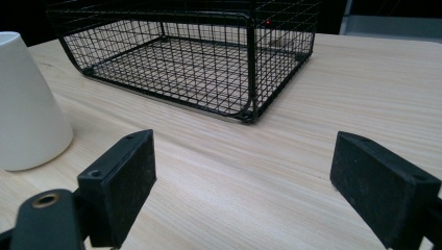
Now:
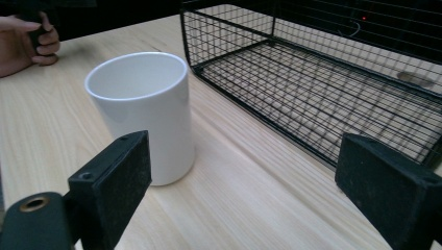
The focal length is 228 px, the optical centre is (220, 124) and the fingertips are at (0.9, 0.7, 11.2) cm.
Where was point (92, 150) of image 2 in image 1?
out of view
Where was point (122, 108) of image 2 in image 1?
out of view
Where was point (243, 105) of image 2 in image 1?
[131, 88]
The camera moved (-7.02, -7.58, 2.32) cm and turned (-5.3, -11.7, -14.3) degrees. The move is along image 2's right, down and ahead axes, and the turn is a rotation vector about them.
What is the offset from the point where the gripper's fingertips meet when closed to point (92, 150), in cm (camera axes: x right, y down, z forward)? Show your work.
Match in image 1: out of view, so can't triangulate
Estimated depth ≈ 24.7 cm
Right of the camera ≈ -14.1 cm
Down from the camera ≈ 2.8 cm
From the fingertips = (right, down, depth) - fingertips = (-14.1, 2.8, 24.7) - (0.9, 0.7, 11.2) = (-15.0, 2.1, 13.5) cm
Would the fingertips close on that exact spot? no
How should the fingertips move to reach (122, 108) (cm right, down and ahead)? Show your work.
Match in image 1: out of view, so can't triangulate
Estimated depth ≈ 14.5 cm
Right of the camera = (x - centre x) · depth / focal length = (122 - 220) · 14.5 / 228 = -6.2 cm
Down from the camera = (y - centre y) · depth / focal length = (108 - 124) · 14.5 / 228 = -1.0 cm
From the fingertips = (right, down, depth) - fingertips = (-6.2, -1.0, 14.5) - (0.9, 0.7, 11.2) = (-7.1, -1.7, 3.3) cm
Would the fingertips close on that exact spot? no
